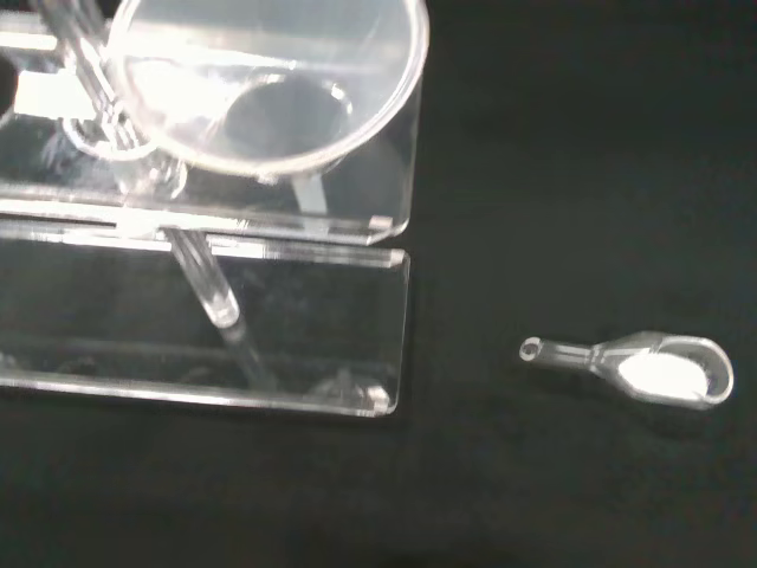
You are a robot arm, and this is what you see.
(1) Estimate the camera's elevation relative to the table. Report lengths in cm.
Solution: The camera is at 36.8 centimetres.
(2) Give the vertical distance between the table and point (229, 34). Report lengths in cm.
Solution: Its height is 18.8 centimetres.
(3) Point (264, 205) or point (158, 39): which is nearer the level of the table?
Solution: Point (264, 205) is lower.
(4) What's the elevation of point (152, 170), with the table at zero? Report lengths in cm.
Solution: It's 17.3 centimetres up.
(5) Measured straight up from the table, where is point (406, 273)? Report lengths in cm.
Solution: Its height is 0.0 centimetres.
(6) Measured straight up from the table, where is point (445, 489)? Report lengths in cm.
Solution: Its height is 0.0 centimetres.
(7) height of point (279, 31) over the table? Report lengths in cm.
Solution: It's 18.6 centimetres up.
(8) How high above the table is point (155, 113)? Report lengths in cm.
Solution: Its height is 20.3 centimetres.
